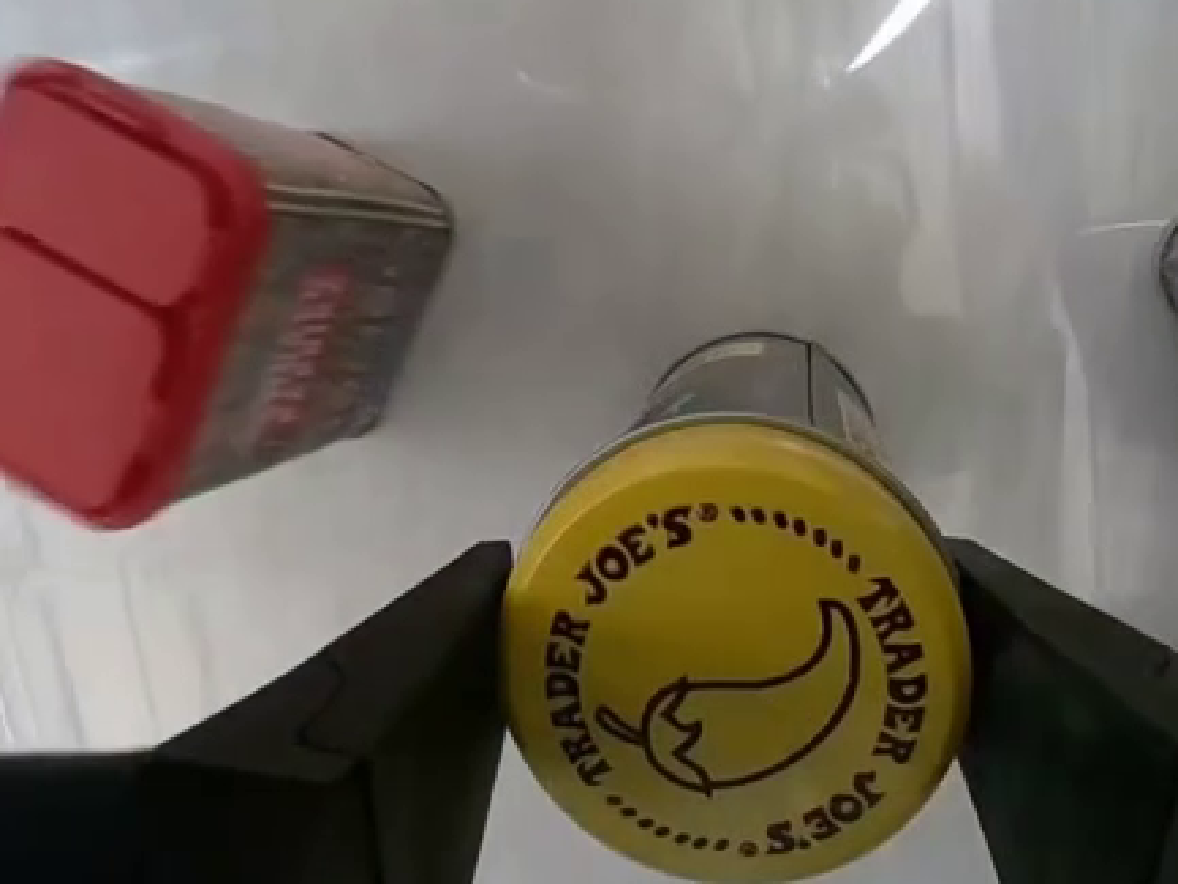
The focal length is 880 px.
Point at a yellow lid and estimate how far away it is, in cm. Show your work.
Pixel: (735, 640)
Opposite edges: (504, 654), (967, 654)
Span in pixels = 967 − 504 = 463 px
Actual span ≈ 4.5 cm
Distance = focal length × actual span / span in pixels = 880 × 4.5 / 463 = 8.6 cm
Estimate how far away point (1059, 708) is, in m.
0.073
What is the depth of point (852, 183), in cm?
18.6
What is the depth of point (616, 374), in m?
0.204
